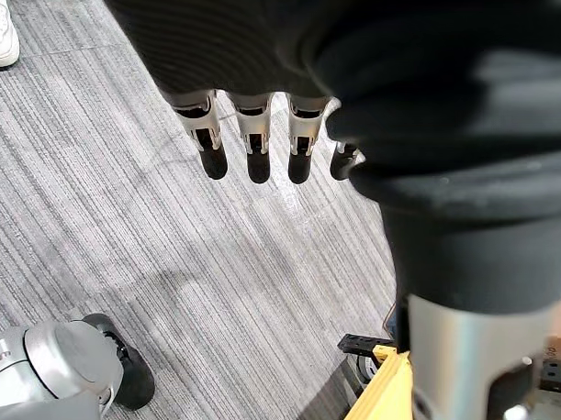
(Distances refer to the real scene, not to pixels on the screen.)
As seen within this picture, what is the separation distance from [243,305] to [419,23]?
63.7 centimetres

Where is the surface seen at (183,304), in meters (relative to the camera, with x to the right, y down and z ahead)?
(-0.200, 0.194, 0.559)

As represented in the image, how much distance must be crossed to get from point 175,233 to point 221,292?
0.531 ft

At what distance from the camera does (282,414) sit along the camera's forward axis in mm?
598

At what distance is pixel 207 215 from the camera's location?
25.00 inches

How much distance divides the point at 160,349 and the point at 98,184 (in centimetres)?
34.0

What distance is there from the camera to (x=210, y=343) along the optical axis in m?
0.563

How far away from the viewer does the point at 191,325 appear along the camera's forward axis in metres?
0.556

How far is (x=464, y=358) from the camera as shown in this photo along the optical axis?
2.01 inches

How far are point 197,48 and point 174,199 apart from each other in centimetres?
58.3

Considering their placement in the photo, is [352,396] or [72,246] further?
[352,396]

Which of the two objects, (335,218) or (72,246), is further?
(335,218)

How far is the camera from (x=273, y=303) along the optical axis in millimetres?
656

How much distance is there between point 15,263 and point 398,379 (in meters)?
0.728

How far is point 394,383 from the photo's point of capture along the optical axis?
1.745 ft

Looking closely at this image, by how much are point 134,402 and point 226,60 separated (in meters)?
0.600

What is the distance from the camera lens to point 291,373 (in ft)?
2.073

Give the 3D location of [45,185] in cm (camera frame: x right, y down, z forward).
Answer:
(-42.4, -4.3, 50.3)

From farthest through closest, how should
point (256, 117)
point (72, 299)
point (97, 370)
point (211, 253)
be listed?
1. point (211, 253)
2. point (72, 299)
3. point (97, 370)
4. point (256, 117)

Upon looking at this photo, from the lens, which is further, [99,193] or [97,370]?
[99,193]

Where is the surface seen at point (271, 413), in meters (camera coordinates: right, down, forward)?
(-0.021, 0.445, 0.587)

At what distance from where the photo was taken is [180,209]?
1.995 feet

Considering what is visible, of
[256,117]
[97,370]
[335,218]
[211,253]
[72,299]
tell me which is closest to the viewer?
[256,117]
